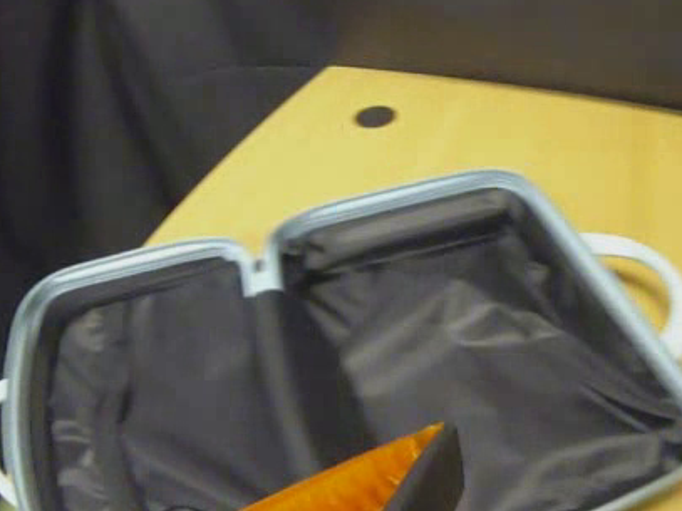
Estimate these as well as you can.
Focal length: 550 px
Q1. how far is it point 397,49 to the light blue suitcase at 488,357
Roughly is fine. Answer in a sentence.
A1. I'd say 527 mm.

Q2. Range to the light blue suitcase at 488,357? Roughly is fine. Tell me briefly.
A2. About 370 mm.

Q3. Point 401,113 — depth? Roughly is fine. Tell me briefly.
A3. Close to 667 mm.

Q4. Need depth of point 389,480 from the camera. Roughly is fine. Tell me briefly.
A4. 122 mm.

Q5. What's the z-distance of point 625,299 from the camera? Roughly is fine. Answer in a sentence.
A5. Point 625,299 sits about 305 mm away.

